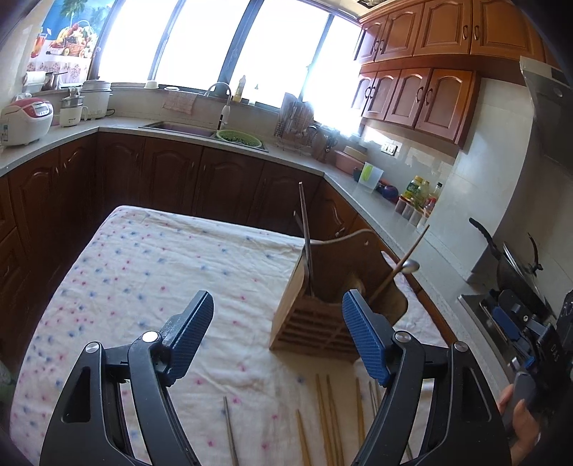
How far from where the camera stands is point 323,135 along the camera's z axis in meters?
1.51

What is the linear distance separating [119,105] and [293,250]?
1.86 meters

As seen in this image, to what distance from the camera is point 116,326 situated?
0.22 m

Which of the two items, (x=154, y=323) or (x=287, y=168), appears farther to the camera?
(x=287, y=168)

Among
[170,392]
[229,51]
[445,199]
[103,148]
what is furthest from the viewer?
[229,51]

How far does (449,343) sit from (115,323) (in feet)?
2.22

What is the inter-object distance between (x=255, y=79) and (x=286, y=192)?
1.07 metres

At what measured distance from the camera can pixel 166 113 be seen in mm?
1363

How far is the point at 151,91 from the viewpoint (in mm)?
1260

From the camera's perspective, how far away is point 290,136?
1.47 metres

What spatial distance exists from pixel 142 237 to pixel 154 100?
1.56 meters

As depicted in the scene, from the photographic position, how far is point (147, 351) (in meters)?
0.06

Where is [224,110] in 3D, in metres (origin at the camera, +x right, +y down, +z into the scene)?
(-0.359, -0.870, 1.346)

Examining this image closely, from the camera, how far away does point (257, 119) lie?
152.6cm

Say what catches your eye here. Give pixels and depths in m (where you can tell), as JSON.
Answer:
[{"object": "white flowered cloth", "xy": [150, 280], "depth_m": 0.308}, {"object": "wooden utensil holder", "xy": [322, 305], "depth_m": 0.230}, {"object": "wok", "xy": [512, 265]}, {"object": "wooden chopstick", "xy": [401, 262], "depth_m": 0.268}, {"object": "green colander", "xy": [238, 138], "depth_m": 1.288}, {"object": "dark metal utensil", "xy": [305, 229]}]

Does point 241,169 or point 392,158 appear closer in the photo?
point 241,169

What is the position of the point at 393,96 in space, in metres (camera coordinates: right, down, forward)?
(0.744, -0.871, 1.046)

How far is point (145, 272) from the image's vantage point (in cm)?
31.6
